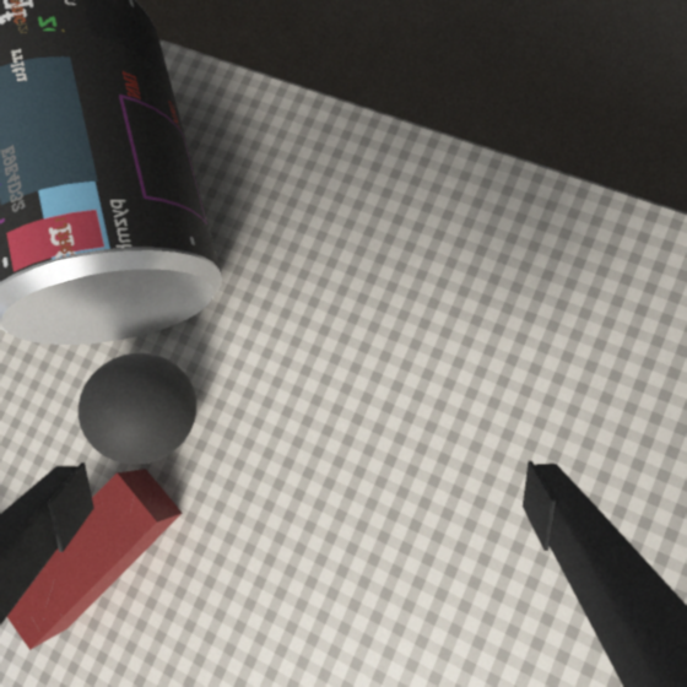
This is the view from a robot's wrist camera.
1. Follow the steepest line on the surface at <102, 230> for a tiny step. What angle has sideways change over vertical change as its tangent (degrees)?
60
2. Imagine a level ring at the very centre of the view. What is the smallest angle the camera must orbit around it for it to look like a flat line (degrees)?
78
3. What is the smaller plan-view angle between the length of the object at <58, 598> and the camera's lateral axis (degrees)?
45
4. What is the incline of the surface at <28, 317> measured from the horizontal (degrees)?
90
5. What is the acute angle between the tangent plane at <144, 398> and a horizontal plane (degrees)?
35
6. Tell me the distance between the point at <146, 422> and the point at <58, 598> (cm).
7.3
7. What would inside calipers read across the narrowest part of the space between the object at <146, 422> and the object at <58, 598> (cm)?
0.4
